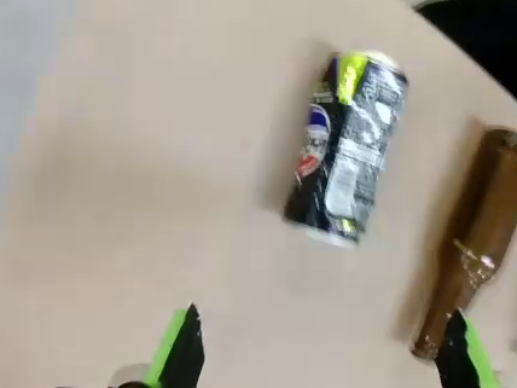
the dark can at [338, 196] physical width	2 in
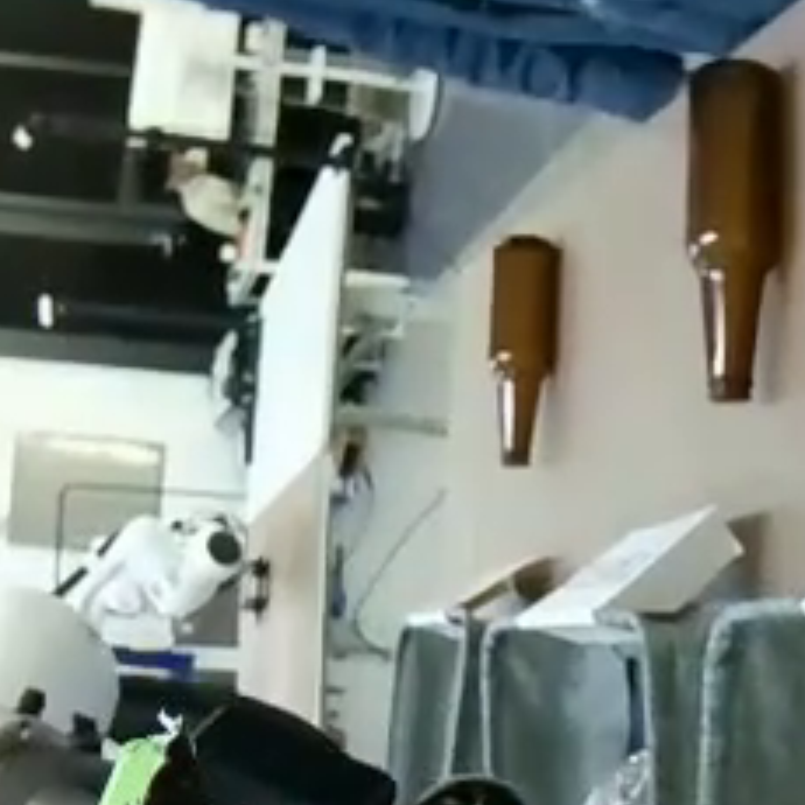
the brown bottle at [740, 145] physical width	2 in
